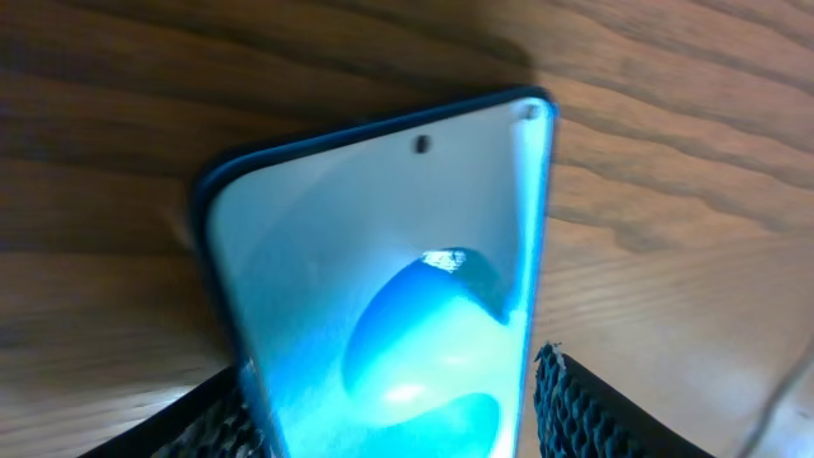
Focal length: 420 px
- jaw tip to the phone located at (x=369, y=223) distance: 4 cm.
